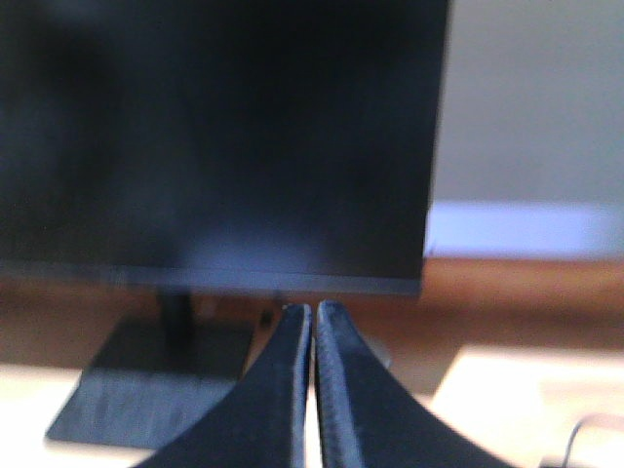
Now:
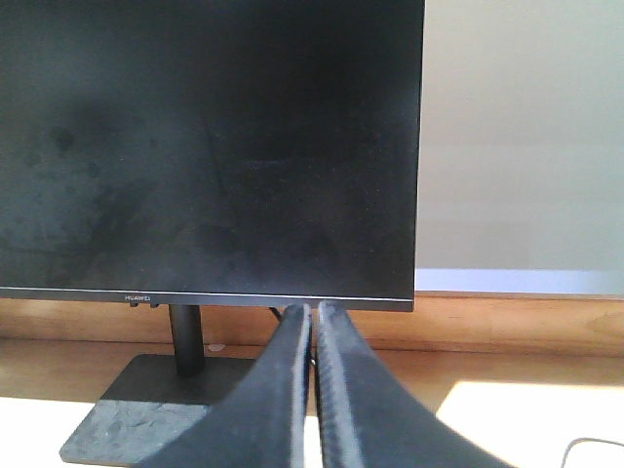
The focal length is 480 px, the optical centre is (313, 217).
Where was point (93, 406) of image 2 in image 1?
[79, 380]
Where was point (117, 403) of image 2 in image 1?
[104, 374]
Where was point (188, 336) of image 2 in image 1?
[176, 305]
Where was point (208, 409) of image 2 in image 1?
[199, 380]
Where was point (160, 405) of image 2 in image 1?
[149, 377]
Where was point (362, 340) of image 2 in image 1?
on the gripper
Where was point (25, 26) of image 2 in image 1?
out of view
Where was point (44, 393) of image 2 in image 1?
[26, 362]
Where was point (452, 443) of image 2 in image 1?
on the gripper
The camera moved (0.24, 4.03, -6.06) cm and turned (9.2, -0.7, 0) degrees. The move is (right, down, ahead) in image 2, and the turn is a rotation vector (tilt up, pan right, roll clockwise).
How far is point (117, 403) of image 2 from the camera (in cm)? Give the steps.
In image 1: (104, 374)
Lens distortion: small
With the camera's turn undone = (104, 374) rotated by (-9.2, 0.7, 0) degrees = (97, 464)
Disparity in y = 464 - 403 = 61 px
Pixels from centre = 464 - 217 = 247 px
Depth = (focal length * move down - pixels from centre * move ahead) / disparity = (480 * 4.03 - 247 * (-6.06)) / 61 = (1934.4 - (-1496.82)) / 61 = 3431.22 / 61 = 56.2 cm
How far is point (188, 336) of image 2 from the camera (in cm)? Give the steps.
In image 1: (176, 305)
Lens distortion: small
With the camera's turn undone = (176, 305) rotated by (-9.2, 0.7, 0) degrees = (176, 387)
Disparity in y = 387 - 336 = 51 px
Pixels from centre = 387 - 217 = 170 px
Depth = (focal length * move down - pixels from centre * move ahead) / disparity = (480 * 4.03 - 170 * (-6.06)) / 51 = (1934.4 - (-1030.2)) / 51 = 2964.6 / 51 = 58.1 cm
